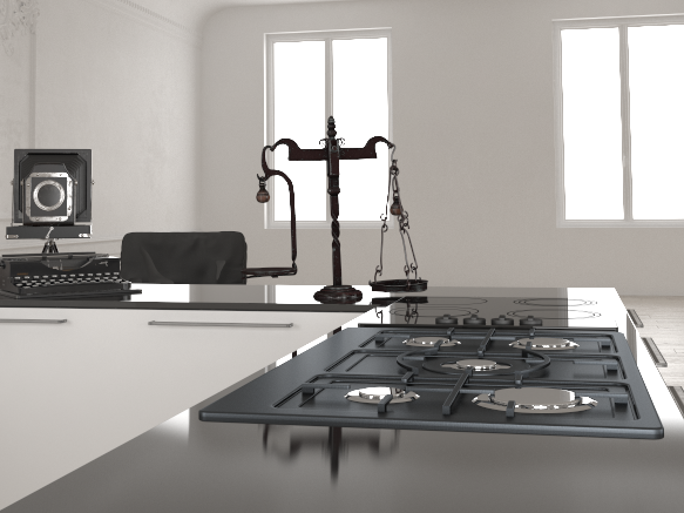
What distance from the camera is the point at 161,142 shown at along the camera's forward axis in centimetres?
1259

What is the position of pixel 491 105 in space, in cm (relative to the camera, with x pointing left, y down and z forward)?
(-190, -193, 1311)

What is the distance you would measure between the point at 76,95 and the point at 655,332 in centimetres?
599

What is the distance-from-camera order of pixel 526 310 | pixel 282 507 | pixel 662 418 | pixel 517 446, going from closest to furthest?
pixel 282 507
pixel 517 446
pixel 662 418
pixel 526 310

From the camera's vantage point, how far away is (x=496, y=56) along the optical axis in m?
13.1

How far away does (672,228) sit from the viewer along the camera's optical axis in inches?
501

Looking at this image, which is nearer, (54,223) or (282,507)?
(282,507)

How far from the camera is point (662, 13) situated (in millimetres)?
12605

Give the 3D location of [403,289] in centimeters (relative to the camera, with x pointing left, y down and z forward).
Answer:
(-16, 8, 277)

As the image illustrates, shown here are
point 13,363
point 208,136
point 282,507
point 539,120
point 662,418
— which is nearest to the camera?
point 282,507

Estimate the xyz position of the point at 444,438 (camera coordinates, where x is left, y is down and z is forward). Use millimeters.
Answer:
(-106, 187, 1108)

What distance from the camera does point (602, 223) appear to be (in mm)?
13024

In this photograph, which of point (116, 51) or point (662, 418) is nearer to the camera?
point (662, 418)

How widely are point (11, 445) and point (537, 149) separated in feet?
35.8

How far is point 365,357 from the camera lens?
168 centimetres

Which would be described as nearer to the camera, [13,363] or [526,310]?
[526,310]

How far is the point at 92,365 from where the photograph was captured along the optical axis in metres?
2.73

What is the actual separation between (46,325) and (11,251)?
6.79m

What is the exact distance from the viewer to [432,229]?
13.4m

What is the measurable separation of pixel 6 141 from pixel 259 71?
5.21m

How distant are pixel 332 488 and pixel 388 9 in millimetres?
12880

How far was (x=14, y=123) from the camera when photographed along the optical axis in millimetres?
9219

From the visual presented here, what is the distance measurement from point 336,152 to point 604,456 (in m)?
1.82
